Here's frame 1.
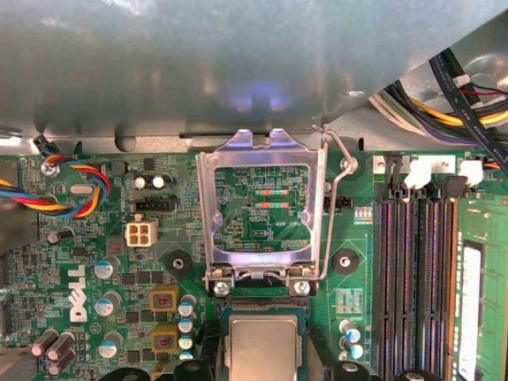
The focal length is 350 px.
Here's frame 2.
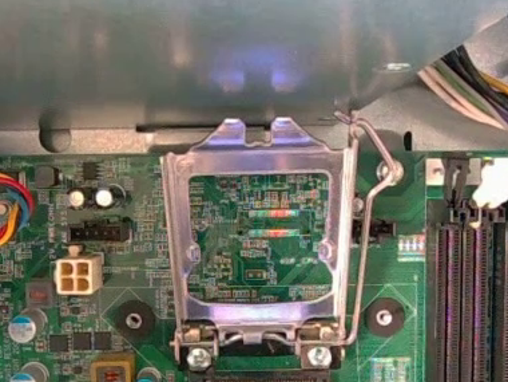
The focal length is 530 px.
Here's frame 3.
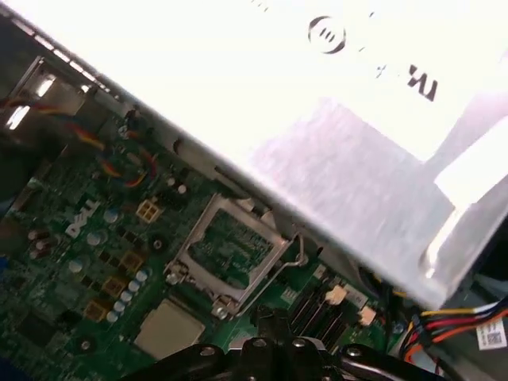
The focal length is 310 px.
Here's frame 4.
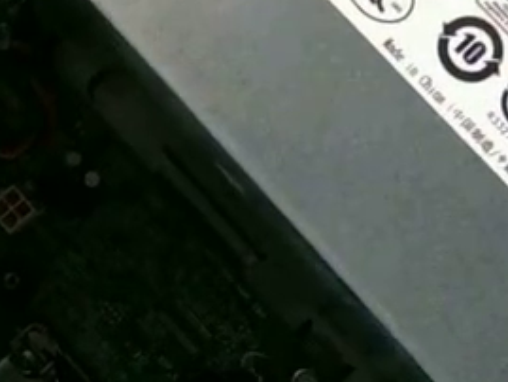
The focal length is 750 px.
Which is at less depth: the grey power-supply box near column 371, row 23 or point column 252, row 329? The grey power-supply box near column 371, row 23 is the nearer one.
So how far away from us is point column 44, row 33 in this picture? About 22.2 centimeters.
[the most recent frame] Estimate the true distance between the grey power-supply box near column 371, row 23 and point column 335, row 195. That's roughly 1.9 centimeters.
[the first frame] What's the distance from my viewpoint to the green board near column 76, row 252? The depth is 15.4 centimeters.
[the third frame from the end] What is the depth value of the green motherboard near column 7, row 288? Roughly 15.5 centimeters from the viewpoint.
